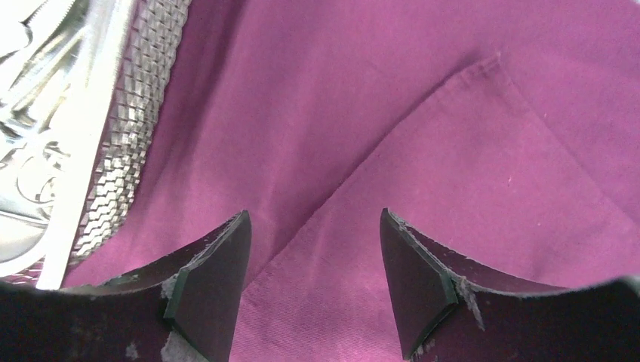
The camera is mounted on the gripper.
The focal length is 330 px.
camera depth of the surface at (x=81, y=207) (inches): 4.1
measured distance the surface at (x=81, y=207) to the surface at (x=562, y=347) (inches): 5.0
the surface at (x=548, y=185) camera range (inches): 7.9
